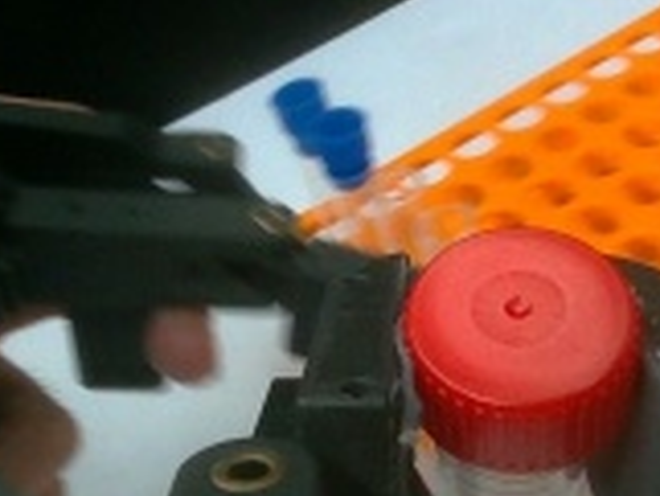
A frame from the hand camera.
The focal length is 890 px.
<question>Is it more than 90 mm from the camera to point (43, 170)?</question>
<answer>Yes</answer>
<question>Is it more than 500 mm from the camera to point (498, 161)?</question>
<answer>No</answer>
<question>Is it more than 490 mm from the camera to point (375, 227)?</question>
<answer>No</answer>
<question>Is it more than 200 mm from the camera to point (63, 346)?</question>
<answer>Yes</answer>
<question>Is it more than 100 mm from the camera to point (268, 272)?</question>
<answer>Yes</answer>
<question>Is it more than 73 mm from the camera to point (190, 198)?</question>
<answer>Yes</answer>
